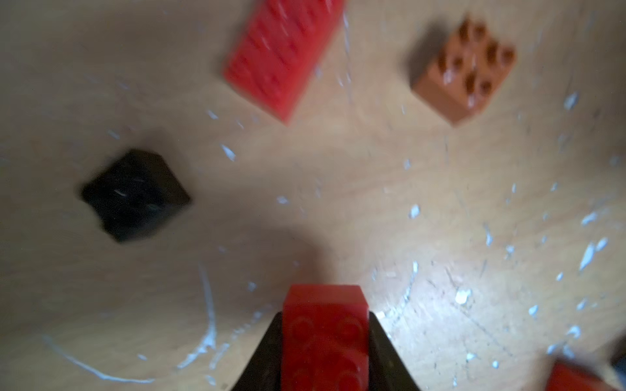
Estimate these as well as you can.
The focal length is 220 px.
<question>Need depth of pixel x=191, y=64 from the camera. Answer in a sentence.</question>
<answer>Its depth is about 117 mm.</answer>
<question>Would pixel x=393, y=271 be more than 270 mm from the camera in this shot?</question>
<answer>No</answer>
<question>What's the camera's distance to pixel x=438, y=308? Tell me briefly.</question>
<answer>Roughly 123 mm.</answer>
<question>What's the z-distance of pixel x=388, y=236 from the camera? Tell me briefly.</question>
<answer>Close to 122 mm.</answer>
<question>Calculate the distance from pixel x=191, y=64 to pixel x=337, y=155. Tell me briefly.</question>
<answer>Around 91 mm.</answer>
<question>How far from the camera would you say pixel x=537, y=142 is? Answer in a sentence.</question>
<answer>Its depth is about 121 mm.</answer>
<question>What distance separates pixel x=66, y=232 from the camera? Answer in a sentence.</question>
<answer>The camera is 120 mm from pixel x=66, y=232.</answer>
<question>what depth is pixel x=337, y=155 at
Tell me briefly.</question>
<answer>Estimated at 120 mm.</answer>
